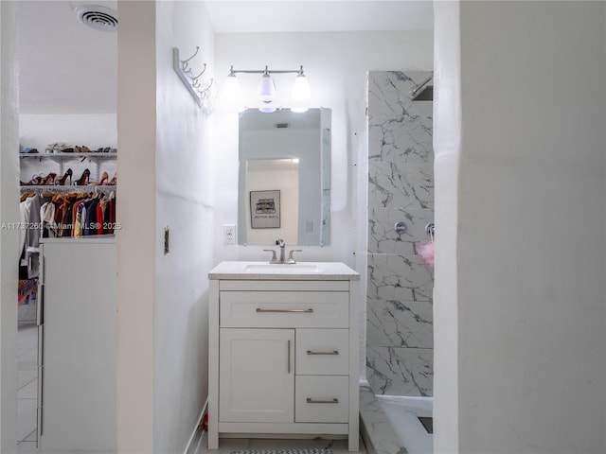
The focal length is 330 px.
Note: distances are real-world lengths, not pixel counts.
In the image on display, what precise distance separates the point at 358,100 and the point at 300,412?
1982mm

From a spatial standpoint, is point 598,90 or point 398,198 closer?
point 598,90

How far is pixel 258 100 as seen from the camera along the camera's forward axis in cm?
229

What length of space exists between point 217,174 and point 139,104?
46.0 inches

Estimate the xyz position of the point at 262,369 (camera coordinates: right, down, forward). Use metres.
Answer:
(-0.20, 0.72, 1.66)

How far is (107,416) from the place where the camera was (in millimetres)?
1654

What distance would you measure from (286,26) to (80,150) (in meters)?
2.94

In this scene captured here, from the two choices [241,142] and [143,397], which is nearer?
[143,397]

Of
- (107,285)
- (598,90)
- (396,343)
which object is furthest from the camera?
(396,343)

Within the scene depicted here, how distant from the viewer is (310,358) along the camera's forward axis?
1.66 m

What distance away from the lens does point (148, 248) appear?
112 centimetres

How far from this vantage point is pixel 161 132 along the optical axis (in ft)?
3.90

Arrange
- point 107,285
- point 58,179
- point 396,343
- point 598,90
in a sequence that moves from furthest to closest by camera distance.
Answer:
1. point 58,179
2. point 396,343
3. point 107,285
4. point 598,90

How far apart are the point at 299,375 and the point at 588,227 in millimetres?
1460

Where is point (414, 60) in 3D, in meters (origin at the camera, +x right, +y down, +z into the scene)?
(0.78, -1.17, 2.28)

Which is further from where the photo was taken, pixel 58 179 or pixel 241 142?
pixel 58 179

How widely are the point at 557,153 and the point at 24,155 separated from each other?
4859mm

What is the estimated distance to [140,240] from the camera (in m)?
1.12

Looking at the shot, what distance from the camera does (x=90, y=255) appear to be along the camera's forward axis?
1654 mm

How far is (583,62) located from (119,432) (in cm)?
154

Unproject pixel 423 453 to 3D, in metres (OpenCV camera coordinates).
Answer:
(0.58, 1.09, 1.57)

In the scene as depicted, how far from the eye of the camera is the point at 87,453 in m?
1.65

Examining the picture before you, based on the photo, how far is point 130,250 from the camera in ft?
3.68
